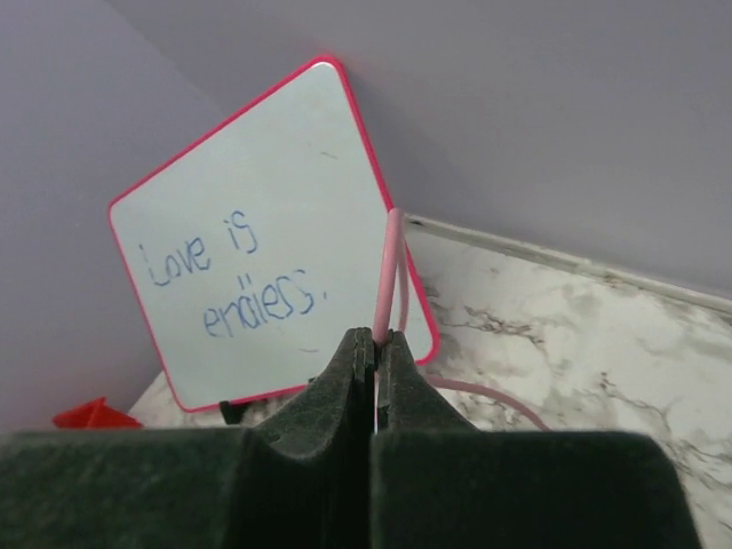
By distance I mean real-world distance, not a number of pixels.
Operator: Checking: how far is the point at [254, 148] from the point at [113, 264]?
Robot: 43 cm.
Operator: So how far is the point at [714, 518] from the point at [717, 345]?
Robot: 12 cm.
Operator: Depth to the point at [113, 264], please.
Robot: 82 cm.
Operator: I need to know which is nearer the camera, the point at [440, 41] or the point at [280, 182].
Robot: The point at [440, 41].
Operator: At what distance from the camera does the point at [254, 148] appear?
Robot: 52 cm.
